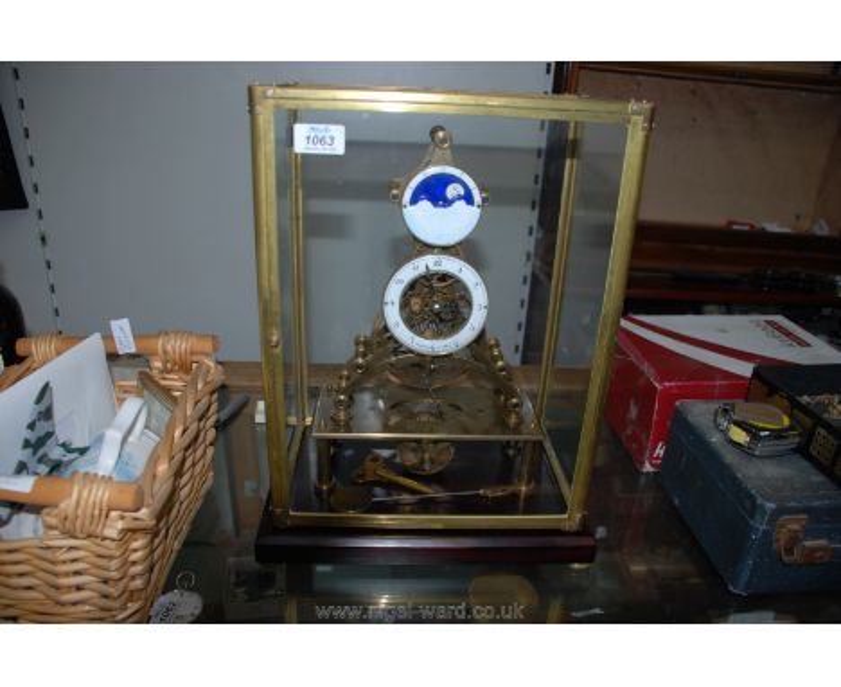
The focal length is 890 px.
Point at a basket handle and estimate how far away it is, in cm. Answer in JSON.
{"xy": [112, 347], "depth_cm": 89.0}
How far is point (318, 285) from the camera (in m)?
1.001
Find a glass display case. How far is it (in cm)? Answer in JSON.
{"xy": [437, 301], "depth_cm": 88.5}
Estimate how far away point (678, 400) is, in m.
0.988
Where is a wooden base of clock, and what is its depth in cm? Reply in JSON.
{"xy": [417, 547], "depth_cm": 87.4}
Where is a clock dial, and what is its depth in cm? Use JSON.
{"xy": [435, 304], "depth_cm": 88.6}
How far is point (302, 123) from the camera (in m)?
0.770
